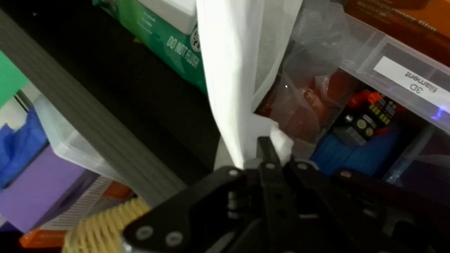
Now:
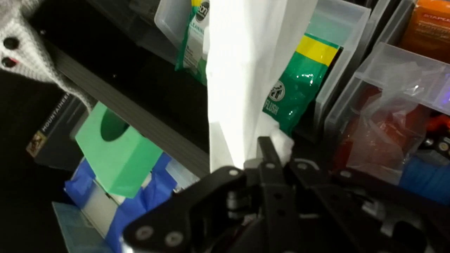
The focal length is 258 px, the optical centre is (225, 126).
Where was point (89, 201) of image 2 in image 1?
out of view
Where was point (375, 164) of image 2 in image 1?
[290, 136]
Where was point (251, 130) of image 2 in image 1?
moved
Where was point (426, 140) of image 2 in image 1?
[346, 116]
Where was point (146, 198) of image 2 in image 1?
[14, 145]
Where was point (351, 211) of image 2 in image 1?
on the gripper
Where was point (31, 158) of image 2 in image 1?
out of view
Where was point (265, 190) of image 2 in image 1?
on the gripper
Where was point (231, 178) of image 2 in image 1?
on the gripper
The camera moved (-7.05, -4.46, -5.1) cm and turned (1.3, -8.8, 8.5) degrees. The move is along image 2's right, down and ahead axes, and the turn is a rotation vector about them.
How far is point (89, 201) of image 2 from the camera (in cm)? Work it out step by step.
In image 1: out of view, so can't triangulate
Depth by eye: about 42.9 cm
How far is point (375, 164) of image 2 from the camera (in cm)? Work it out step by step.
In image 1: (290, 136)
Lens distortion: small
With the camera's turn undone = (290, 136) rotated by (-1.3, 8.8, -8.5) degrees = (335, 129)
Disparity in x = 335 - 375 = -40 px
Pixels from centre = 335 - 225 = 110 px
Depth = (focal length * move right - pixels from centre * move ahead) / disparity = (258 * (-7.05) - 110 * (-5.1)) / (-40) = (-1818.9 - (-561)) / (-40) = -1257.9 / (-40) = 31.4 cm
